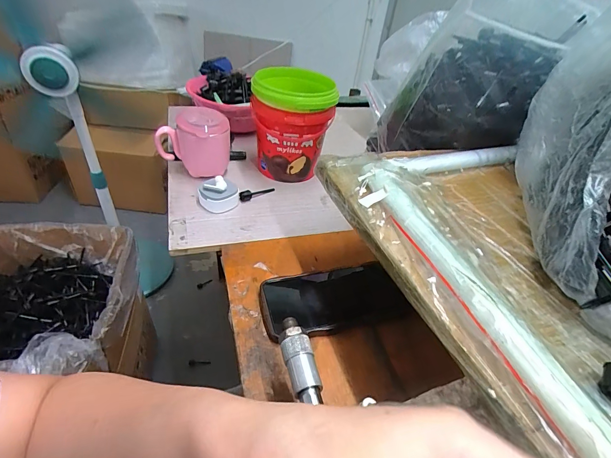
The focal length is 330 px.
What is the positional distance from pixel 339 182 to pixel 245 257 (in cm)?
16.4

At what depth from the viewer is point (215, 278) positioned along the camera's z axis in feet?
4.17

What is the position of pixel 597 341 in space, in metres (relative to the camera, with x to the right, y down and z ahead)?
(0.184, 0.071, 0.210)

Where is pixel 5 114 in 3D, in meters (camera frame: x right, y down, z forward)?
(-1.148, -0.436, 1.274)

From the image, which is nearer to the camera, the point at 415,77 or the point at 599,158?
the point at 599,158

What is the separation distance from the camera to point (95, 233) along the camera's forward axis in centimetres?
81.1

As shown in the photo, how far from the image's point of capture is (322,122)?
50.8 centimetres

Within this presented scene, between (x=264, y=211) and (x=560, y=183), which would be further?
(x=264, y=211)

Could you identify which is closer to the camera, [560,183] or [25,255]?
[560,183]

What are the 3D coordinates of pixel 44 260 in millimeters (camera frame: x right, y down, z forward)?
(-651, 78, 833)

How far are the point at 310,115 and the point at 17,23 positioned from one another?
70.2 centimetres

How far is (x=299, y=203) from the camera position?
530 millimetres

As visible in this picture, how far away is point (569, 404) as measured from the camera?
0.16m

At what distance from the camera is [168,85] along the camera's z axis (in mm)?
1445

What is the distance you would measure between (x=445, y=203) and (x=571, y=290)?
0.400ft

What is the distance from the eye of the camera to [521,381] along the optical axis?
17.4cm

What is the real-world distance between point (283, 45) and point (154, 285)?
100.7 cm

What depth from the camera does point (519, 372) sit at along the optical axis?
0.18 meters

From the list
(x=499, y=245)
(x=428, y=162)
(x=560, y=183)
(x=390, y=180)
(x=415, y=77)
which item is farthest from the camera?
(x=415, y=77)

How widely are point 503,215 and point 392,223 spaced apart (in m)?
0.12

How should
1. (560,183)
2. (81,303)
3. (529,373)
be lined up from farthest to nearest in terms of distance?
(81,303)
(560,183)
(529,373)

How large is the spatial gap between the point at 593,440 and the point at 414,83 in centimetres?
38.6

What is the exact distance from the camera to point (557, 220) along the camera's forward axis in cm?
23.9
